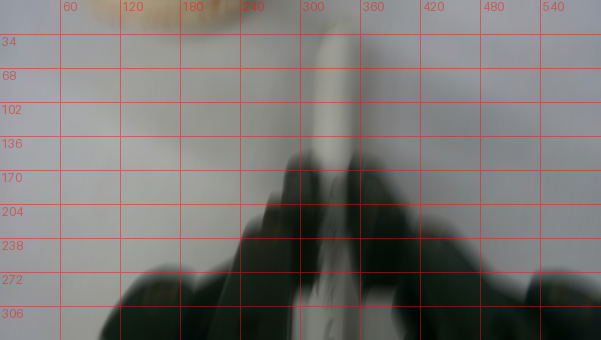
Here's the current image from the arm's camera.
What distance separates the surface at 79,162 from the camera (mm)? 132 mm
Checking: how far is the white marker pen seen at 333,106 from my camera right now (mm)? 83 mm
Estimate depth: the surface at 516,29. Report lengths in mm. 122 mm
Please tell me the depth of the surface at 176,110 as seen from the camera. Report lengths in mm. 130 mm
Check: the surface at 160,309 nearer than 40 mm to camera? no
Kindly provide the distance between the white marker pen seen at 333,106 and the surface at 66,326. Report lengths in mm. 149 mm
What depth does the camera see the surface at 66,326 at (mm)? 134 mm
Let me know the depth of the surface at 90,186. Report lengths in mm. 132 mm
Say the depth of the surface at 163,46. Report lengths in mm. 130 mm
